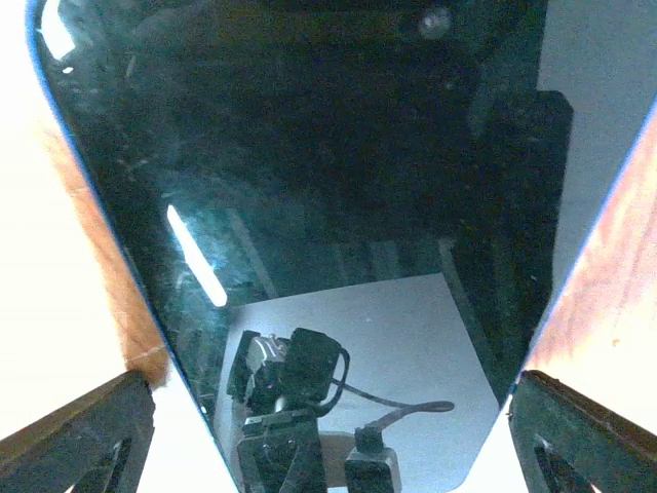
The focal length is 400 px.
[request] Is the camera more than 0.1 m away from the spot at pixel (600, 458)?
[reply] No
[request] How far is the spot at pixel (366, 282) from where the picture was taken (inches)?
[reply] 3.0 in
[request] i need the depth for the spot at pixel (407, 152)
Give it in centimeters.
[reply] 6.1 cm
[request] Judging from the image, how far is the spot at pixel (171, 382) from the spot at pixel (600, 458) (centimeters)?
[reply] 8.6 cm
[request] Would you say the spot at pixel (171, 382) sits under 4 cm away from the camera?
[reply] No
